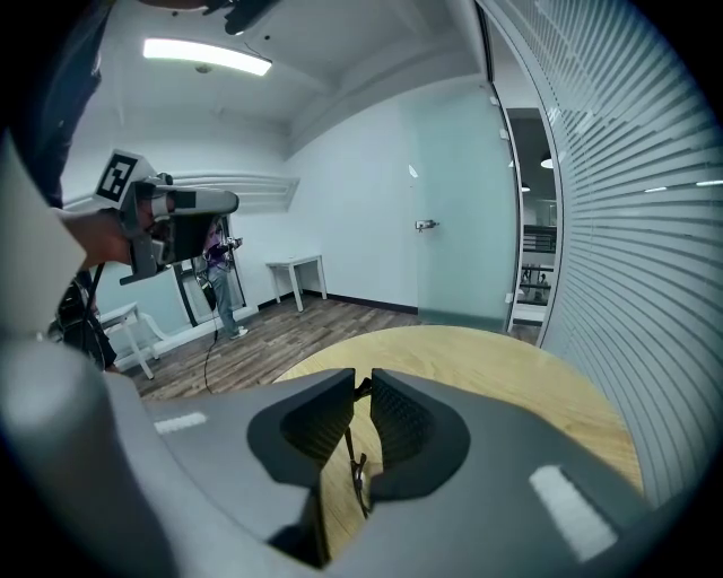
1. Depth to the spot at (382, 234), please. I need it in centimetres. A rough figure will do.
184
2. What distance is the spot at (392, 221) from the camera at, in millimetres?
1726
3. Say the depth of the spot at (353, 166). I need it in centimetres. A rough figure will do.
178
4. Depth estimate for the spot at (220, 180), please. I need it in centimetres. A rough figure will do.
162
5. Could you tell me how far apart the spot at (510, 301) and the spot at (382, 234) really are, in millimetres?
1434
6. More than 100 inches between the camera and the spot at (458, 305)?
no
